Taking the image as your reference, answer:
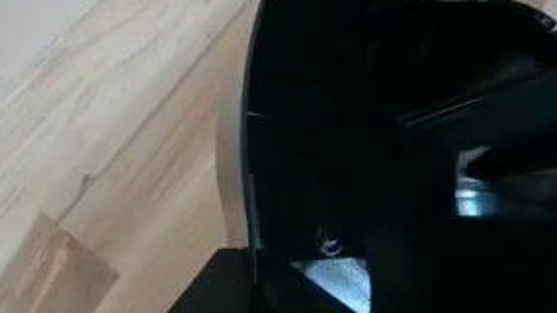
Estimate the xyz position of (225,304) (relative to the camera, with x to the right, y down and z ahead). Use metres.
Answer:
(-0.007, 0.019, 0.082)

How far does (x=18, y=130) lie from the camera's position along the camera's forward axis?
25.6 cm

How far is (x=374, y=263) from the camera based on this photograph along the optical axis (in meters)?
0.135

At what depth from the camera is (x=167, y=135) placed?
0.292 m

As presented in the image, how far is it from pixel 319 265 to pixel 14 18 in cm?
21.6

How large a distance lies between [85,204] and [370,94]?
0.514ft

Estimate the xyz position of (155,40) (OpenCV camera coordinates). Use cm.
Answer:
(-6.2, -5.8, 31.2)

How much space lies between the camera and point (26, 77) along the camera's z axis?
0.268 meters

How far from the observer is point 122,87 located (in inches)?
11.45

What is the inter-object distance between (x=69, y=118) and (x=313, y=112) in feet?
0.558

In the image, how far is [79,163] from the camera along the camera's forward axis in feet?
0.867

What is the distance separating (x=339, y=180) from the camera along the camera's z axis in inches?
5.27

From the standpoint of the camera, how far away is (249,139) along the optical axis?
0.119 meters

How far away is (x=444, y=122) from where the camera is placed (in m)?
0.151

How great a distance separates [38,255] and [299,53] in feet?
0.519

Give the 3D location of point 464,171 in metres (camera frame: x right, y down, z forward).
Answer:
(0.043, 0.004, 0.158)
